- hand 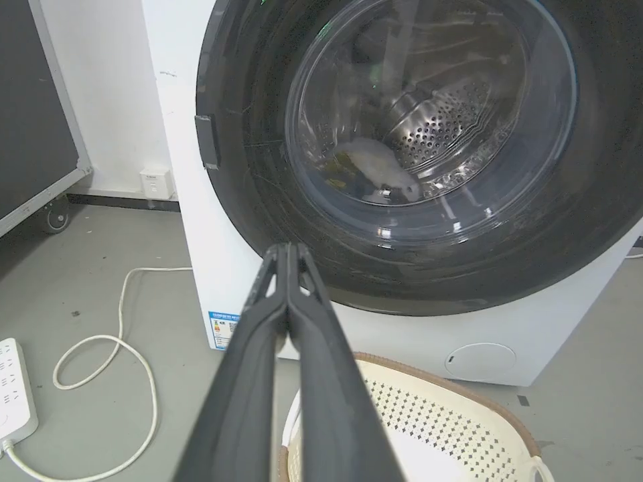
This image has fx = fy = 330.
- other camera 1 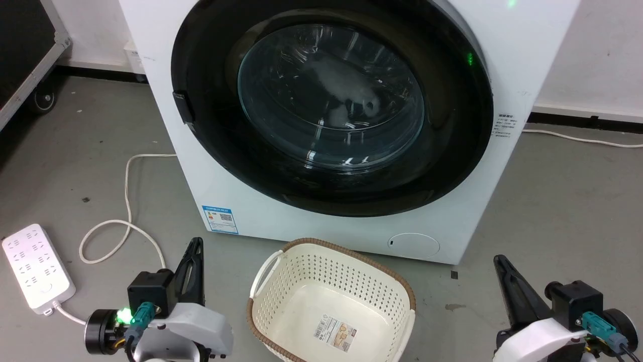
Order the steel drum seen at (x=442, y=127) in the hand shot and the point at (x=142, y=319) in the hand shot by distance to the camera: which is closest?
the steel drum seen at (x=442, y=127) in the hand shot

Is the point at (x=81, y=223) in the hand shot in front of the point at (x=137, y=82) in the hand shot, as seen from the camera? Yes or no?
no

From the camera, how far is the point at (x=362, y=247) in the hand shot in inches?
17.7 inches

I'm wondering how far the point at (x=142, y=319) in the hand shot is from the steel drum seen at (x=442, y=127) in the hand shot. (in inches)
28.9 inches

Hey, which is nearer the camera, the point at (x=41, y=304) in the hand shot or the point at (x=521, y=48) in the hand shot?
the point at (x=521, y=48) in the hand shot

